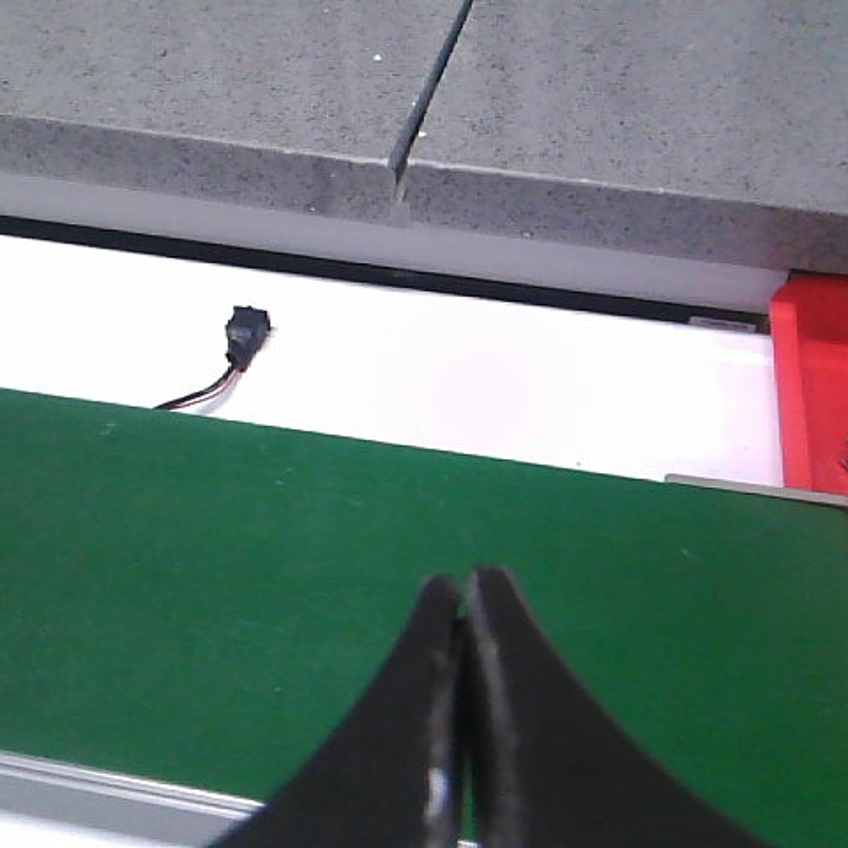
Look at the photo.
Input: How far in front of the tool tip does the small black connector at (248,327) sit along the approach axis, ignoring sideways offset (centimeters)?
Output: 38.1
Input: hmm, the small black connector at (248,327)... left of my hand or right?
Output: left
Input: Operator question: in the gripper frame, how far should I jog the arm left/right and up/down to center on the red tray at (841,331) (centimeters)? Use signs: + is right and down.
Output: 21.2, 6.5
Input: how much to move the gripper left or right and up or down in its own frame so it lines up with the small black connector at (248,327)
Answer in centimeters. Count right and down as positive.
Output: -12.5, 6.3
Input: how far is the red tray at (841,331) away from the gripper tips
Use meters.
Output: 0.443
